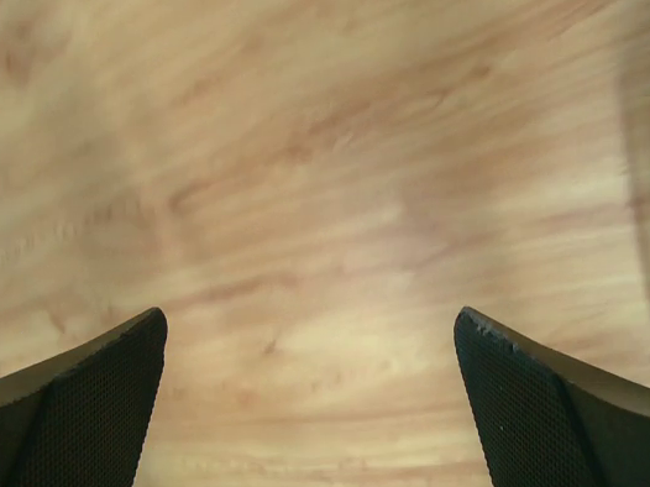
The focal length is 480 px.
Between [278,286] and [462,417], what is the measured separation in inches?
7.51

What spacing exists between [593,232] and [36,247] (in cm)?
54.9

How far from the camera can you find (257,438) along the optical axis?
1.592ft

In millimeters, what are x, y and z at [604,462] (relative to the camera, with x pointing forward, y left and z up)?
(73, -43, -34)

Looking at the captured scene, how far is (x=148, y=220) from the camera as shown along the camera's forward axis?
0.46 metres

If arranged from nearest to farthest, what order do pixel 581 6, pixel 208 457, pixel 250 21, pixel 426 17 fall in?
pixel 581 6 → pixel 426 17 → pixel 250 21 → pixel 208 457

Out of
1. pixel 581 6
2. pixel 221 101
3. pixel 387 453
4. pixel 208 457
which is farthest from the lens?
pixel 208 457

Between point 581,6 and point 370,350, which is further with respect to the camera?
point 370,350

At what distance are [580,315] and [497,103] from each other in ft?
0.53

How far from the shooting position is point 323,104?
14.49 inches

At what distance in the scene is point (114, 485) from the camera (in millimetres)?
108

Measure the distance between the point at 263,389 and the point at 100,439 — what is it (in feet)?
1.24

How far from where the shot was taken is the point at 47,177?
49.5 cm

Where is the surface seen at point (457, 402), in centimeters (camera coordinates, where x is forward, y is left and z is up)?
(39.3, -10.9, -13.1)

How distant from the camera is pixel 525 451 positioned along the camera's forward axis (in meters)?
0.10

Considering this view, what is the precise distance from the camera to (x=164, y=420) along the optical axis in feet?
1.74

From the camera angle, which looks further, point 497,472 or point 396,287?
point 396,287

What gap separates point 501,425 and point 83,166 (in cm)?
47.4

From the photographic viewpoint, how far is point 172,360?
1.640ft

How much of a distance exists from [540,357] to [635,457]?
0.115 ft

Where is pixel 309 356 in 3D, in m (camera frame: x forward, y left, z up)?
(0.434, 0.014, -0.103)

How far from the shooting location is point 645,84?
29.2 centimetres

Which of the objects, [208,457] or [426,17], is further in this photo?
[208,457]
